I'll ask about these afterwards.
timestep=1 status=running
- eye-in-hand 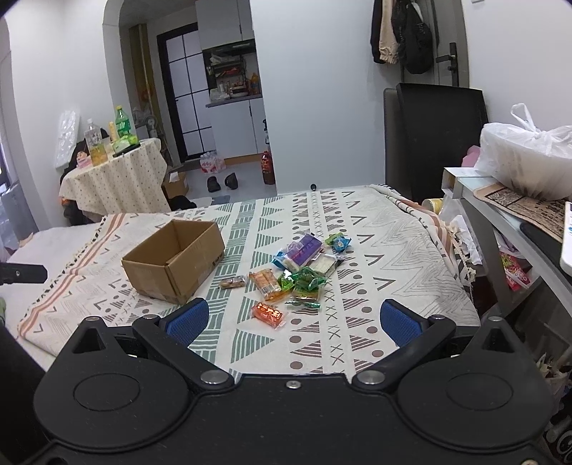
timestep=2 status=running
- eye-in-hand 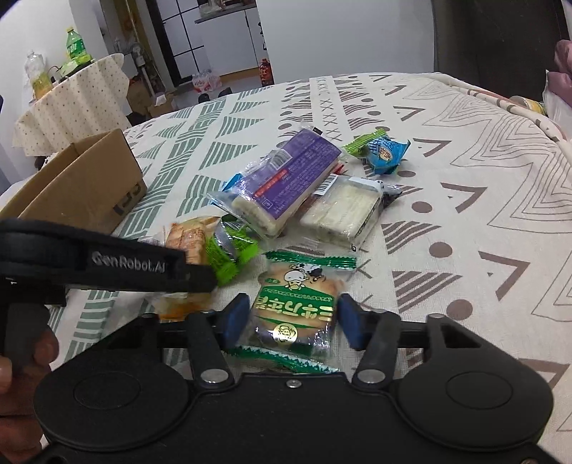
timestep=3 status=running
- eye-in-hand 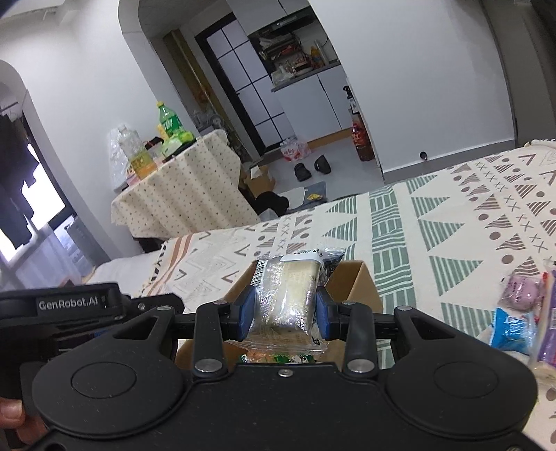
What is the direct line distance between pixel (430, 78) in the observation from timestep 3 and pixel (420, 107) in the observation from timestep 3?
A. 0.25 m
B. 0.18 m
B.
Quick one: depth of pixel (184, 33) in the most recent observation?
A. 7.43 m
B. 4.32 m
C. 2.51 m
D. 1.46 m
C.
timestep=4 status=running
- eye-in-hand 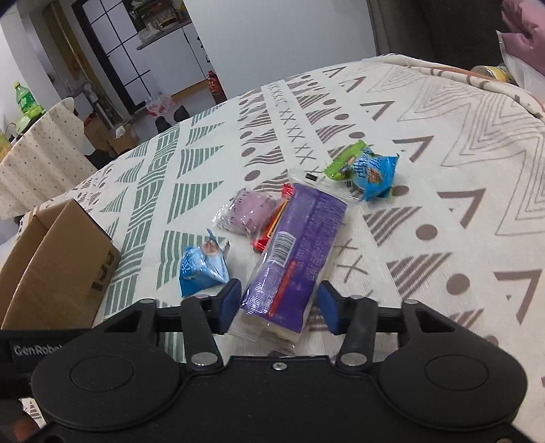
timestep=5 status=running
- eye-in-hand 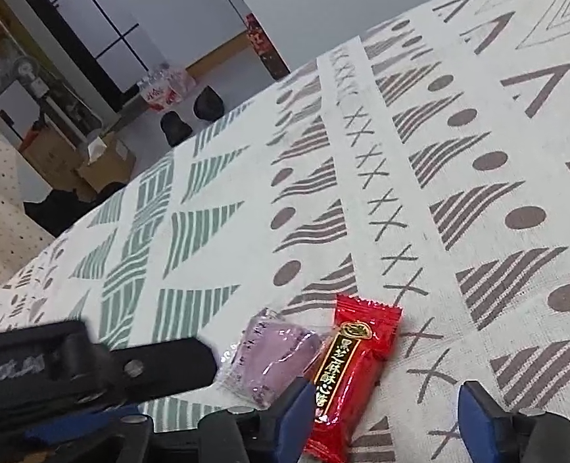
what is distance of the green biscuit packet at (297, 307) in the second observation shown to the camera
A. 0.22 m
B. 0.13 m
B.
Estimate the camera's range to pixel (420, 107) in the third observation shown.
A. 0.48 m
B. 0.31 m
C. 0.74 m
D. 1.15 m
D.
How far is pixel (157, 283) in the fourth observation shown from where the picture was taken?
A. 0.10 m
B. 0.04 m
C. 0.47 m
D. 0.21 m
D.
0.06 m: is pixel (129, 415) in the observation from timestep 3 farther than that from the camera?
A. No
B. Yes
A.
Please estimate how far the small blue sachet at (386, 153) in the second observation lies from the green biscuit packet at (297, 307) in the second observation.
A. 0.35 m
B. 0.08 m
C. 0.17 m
C.
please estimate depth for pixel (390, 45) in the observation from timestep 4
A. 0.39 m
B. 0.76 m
A.
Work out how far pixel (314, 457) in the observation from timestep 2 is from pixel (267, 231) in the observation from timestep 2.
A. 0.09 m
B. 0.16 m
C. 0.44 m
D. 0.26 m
B.
